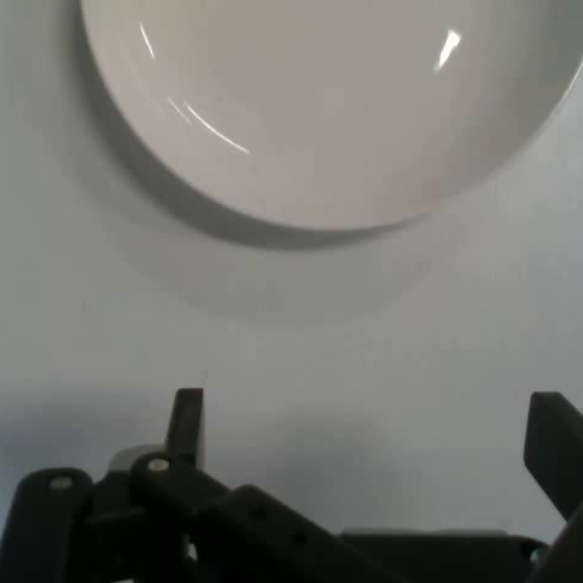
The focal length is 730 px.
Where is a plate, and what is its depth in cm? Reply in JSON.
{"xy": [337, 108], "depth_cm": 28.3}
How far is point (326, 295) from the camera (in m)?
0.293
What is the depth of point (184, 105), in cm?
28.2
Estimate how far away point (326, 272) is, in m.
0.292
